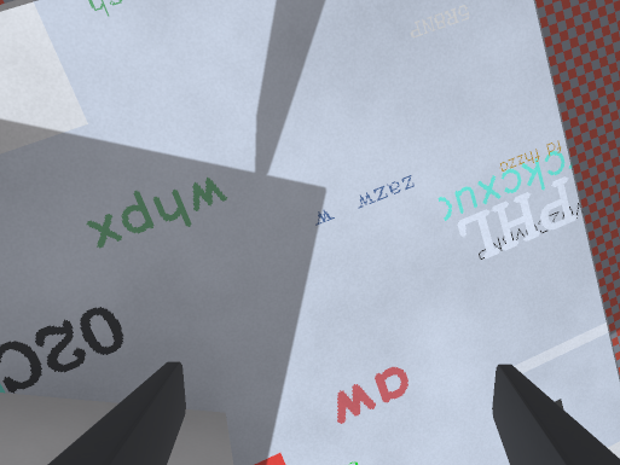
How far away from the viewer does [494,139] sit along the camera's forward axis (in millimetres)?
176

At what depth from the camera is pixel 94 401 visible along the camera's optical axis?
6.30 inches

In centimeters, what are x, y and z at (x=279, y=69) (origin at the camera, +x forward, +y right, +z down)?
(15.9, -0.8, -4.5)

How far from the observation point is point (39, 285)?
0.155 m

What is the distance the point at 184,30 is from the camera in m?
0.152

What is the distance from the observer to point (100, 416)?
153 mm

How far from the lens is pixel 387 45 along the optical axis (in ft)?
0.537

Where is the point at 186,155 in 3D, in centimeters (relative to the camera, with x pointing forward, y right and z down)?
(15.7, -3.3, -2.1)

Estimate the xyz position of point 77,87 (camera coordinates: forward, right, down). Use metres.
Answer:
(0.149, -0.059, -0.037)

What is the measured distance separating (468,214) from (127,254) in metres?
0.102

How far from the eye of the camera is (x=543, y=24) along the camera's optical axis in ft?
3.376

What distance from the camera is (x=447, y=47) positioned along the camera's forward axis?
6.60 inches

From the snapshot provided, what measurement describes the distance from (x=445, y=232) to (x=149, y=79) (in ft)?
0.317

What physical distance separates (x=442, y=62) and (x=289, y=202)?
0.201 feet

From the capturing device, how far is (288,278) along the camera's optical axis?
169 millimetres
